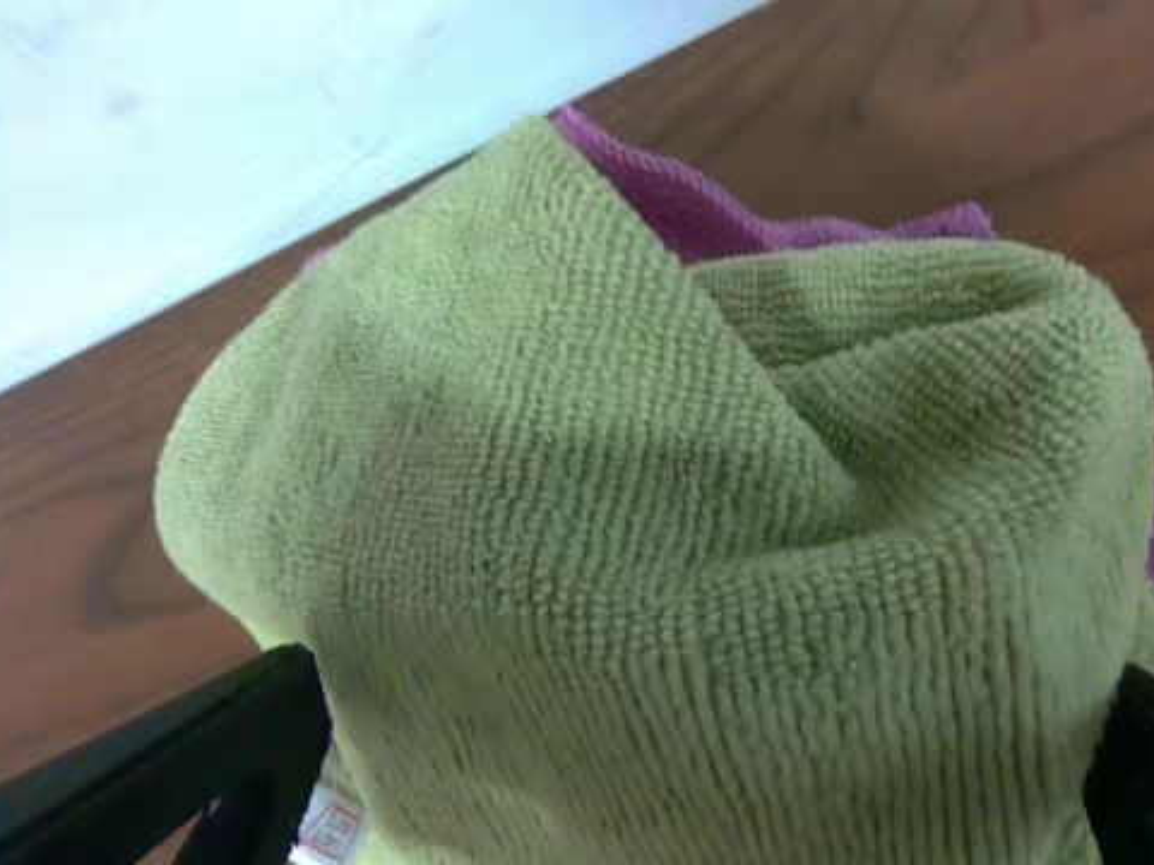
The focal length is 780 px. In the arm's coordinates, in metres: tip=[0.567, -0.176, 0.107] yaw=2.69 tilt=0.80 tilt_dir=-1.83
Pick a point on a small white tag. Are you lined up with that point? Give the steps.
Small white tag: at (328, 827)
Where the gripper would land if lowered vertically: (693, 715)
Offset right in the image ≈ -0.067 m
Offset up in the image ≈ -0.018 m
Image right, in the arm's axes = (cos(yaw), sin(yaw)) = (cos(2.69), sin(2.69)) = (-0.900, 0.436)
Image up, in the arm's axes = (-sin(yaw), cos(yaw)) = (-0.436, -0.900)
Move = offset right × image right + offset up × image up = -0.067 × (-0.900, 0.436) + (-0.018) × (-0.436, -0.900) = (0.068, -0.013) m
Goal = tip + move = (0.567, -0.176) + (0.068, -0.013) = (0.635, -0.189) m
Distance to move = √(0.068² + (-0.013)²) = 0.069 m
Lined up (within 0.02 m)? 0.069 ≥ 0.02, so no
